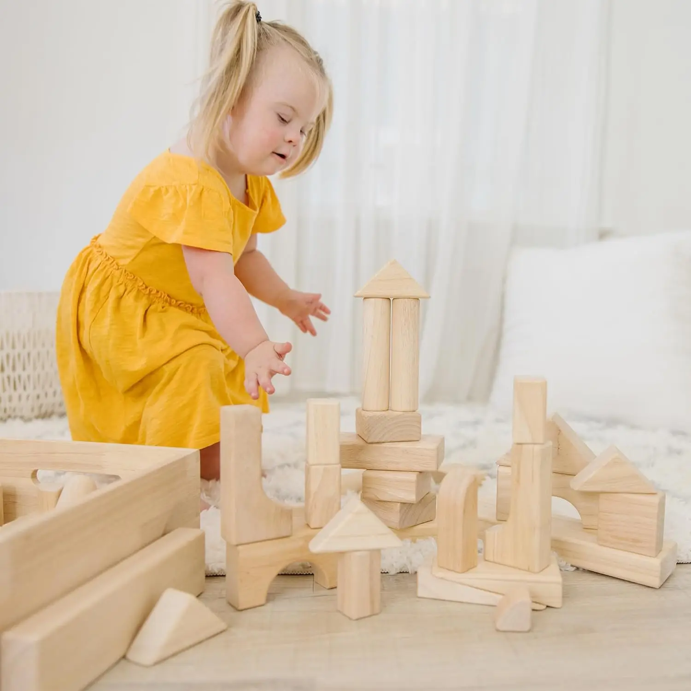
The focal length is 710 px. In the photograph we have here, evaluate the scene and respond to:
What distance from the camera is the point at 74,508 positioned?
1.72 ft

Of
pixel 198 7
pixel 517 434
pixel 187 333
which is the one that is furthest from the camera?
pixel 198 7

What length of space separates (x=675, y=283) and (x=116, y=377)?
1047mm

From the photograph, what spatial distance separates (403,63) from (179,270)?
816 mm

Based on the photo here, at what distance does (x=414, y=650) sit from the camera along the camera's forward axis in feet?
1.85

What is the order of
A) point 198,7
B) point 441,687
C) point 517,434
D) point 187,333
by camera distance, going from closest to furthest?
point 441,687
point 517,434
point 187,333
point 198,7

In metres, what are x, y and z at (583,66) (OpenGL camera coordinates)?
(0.55, 0.64, -1.64)

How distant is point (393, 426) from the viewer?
0.71 metres

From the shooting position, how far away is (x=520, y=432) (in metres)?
0.63

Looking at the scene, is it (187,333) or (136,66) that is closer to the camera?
(187,333)

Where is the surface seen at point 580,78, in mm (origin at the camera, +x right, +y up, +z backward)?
(543, 618, -1642)

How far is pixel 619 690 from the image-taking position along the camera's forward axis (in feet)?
1.69

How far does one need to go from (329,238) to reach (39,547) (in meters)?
1.20

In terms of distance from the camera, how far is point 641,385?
1.34 m

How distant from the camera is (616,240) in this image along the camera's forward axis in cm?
151

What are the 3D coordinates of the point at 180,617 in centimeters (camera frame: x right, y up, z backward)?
(-13, -21, -56)

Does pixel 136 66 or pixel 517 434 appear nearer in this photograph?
pixel 517 434

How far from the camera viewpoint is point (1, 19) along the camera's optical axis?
166 cm

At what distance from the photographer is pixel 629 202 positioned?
173cm

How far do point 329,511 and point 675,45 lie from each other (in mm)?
1542

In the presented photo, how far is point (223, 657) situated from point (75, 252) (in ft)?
4.49

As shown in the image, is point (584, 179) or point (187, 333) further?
point (584, 179)

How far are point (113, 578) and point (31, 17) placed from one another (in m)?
1.56
